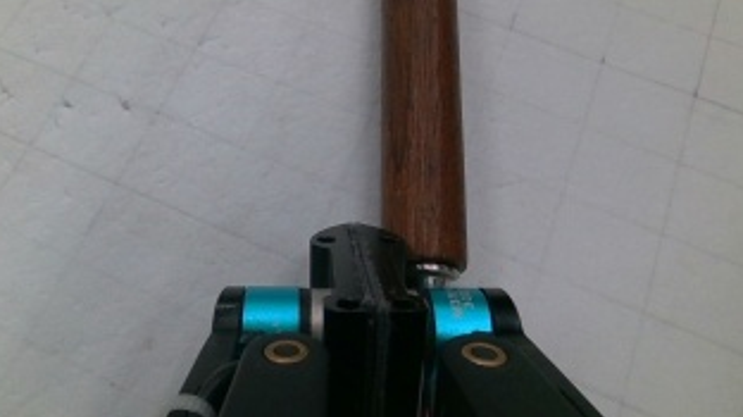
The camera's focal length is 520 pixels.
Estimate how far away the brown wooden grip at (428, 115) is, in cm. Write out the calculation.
Real size ≈ 1.7 cm
Edges: (384, 115), (460, 115)
Apparent size = 460 − 384 = 76 px
Distance = focal length × real size / apparent size = 520 × 1.7 / 76 = 11.6 cm
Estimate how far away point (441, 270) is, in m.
0.10
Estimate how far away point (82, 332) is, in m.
0.11
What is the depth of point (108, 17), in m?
0.13
